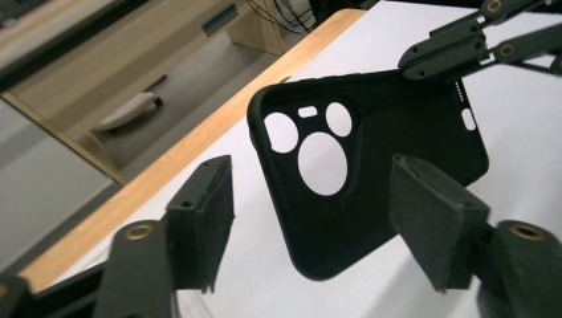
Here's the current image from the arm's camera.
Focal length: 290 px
estimated 3D distance, pixel (101, 186) to pixel (146, 104) (millimetres): 610
pixel (146, 104) distance to camera (millimetres): 1756
estimated depth of pixel (355, 159) (millimetres): 143
pixel (101, 186) z distance from camera (millimetres): 1363
